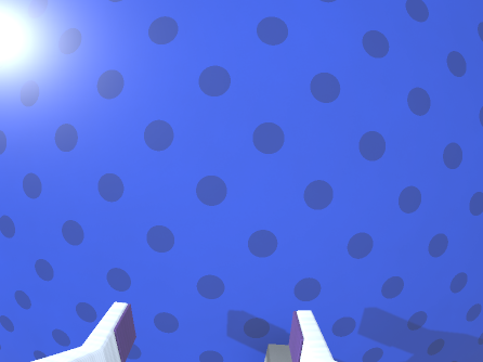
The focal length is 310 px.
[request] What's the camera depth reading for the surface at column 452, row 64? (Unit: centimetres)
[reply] ~12.7 centimetres
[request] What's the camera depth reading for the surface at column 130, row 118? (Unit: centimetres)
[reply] ~13.7 centimetres
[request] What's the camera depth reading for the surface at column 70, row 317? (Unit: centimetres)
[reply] ~16.6 centimetres
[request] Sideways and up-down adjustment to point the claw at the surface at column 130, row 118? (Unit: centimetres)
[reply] 4.0 centimetres left, 8.4 centimetres up
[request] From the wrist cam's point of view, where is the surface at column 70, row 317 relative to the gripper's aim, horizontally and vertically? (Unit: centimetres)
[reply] 9.4 centimetres left, 3.1 centimetres down
